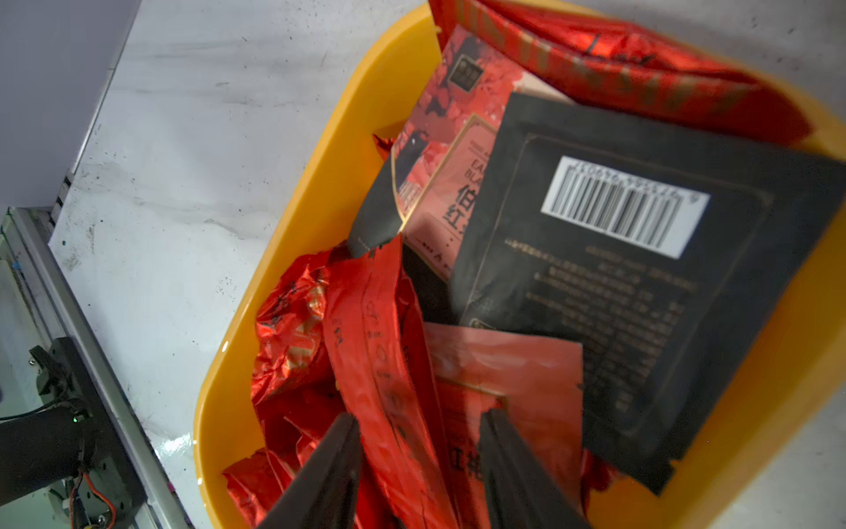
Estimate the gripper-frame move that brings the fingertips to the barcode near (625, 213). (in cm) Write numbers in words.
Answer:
Six centimetres right / six centimetres up / two centimetres forward.
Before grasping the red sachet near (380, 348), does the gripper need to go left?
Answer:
Yes.
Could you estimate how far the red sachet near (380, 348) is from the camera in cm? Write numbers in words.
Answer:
Ten centimetres.
